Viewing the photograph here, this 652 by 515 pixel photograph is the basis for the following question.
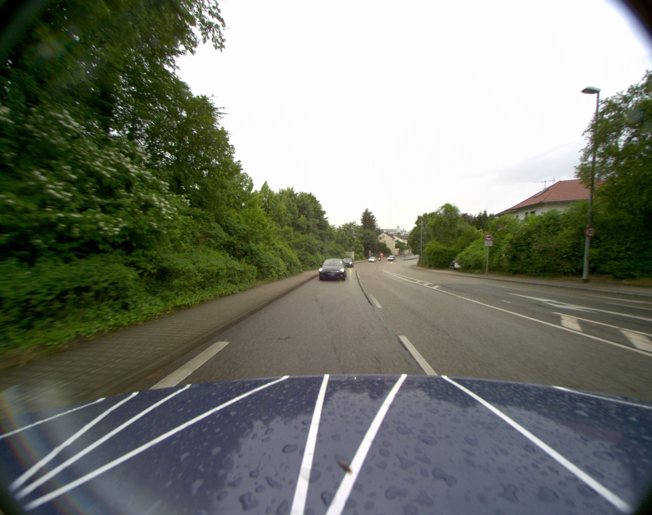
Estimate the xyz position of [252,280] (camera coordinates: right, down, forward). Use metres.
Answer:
(-3.38, 0.92, 10.31)

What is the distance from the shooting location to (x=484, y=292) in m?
10.8

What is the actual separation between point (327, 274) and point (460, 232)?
106 feet

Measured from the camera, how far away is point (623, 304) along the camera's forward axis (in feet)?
26.8

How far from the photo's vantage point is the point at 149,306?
549cm

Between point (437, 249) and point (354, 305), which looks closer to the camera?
point (354, 305)

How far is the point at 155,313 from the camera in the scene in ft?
17.9

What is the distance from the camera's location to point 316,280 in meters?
16.2

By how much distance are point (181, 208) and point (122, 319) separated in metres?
3.28

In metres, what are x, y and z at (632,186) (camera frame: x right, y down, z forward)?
(12.44, -2.99, 9.32)

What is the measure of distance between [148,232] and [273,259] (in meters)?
8.22

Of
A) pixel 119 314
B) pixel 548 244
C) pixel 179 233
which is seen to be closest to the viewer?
pixel 119 314

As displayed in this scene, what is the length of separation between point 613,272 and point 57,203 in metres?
20.3

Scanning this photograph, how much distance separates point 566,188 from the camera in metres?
28.1

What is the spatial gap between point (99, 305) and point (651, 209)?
770 inches

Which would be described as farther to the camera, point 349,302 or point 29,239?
point 349,302

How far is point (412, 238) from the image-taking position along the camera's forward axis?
2321 inches

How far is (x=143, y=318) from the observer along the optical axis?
503cm

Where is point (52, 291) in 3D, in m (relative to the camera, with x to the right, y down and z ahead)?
(-4.23, 0.49, 3.53)

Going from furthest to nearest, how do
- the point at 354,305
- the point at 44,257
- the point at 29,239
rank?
the point at 354,305 > the point at 44,257 > the point at 29,239

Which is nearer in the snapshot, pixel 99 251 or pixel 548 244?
pixel 99 251

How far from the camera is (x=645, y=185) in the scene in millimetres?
8861

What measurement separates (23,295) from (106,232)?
141 cm
